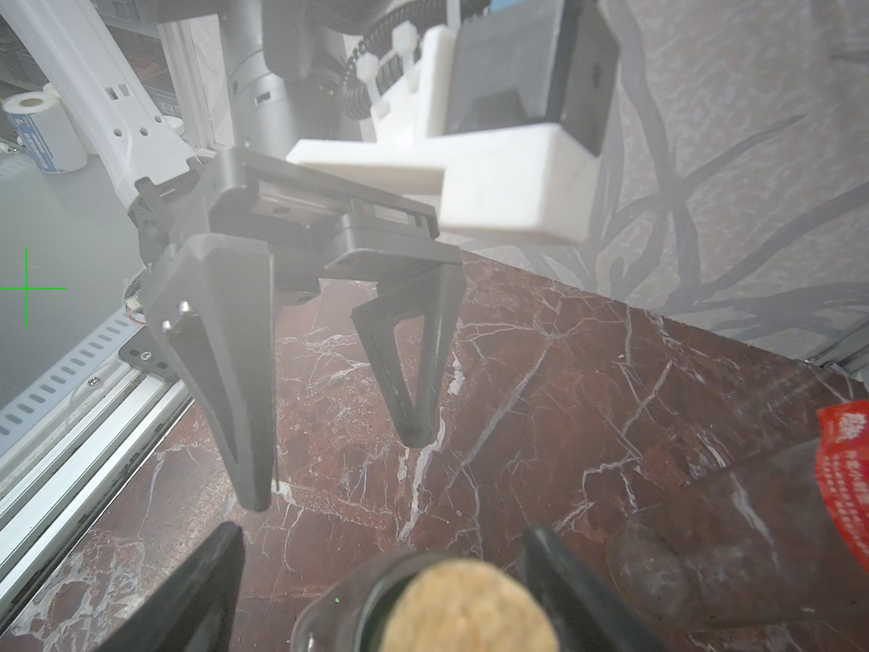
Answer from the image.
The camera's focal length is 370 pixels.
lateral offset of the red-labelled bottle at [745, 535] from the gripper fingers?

20.2 centimeters to the right.

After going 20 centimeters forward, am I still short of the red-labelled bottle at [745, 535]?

Nope.

